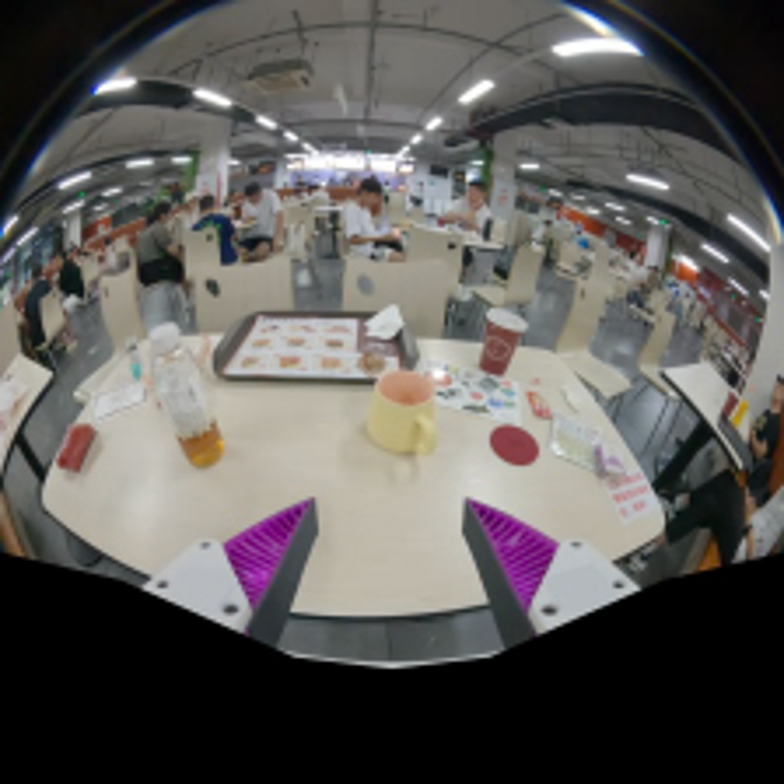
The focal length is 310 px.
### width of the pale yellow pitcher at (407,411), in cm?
around 8.8 centimeters

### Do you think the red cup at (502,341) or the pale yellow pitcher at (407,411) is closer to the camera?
the pale yellow pitcher

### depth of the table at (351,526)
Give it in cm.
around 34.5 centimeters

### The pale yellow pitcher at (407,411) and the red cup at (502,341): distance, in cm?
around 30.9 centimeters

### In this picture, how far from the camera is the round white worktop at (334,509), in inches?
around 14.3 inches

